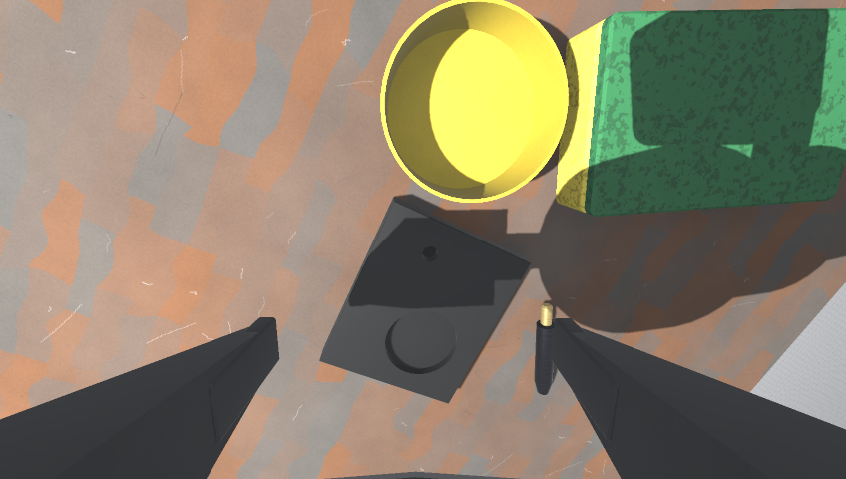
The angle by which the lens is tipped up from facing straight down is 17 deg.
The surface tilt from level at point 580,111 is 90 deg.
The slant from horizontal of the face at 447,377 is 0 deg.
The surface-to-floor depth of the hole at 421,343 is 4 mm.
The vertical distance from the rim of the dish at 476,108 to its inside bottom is 23 mm.
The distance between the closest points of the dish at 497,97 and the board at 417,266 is 11 mm.
